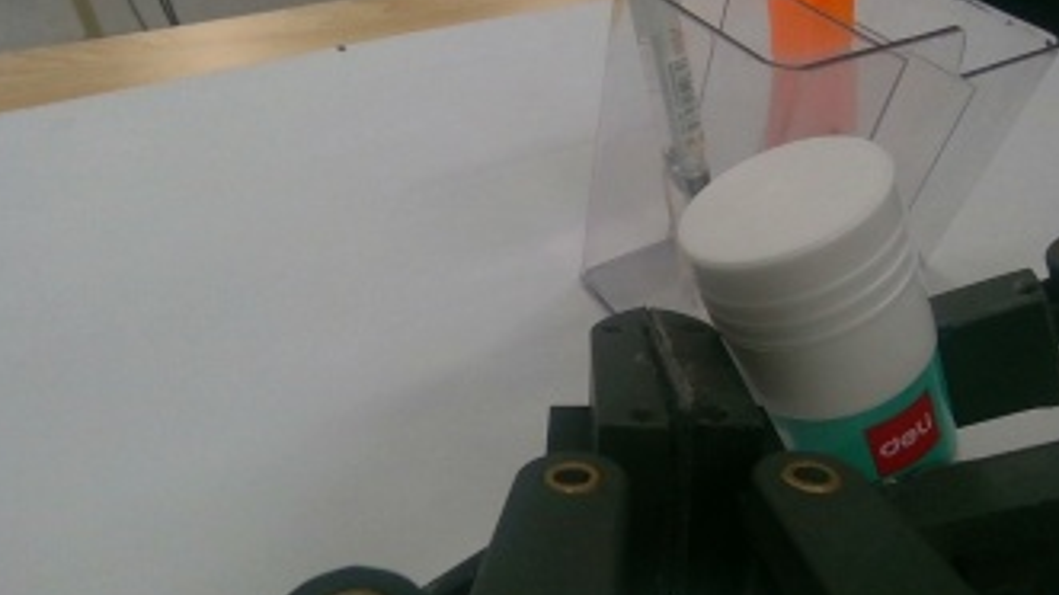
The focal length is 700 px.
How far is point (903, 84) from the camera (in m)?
0.160
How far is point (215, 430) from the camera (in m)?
0.191
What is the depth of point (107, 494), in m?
0.175
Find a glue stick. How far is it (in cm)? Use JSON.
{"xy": [833, 302], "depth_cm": 7.8}
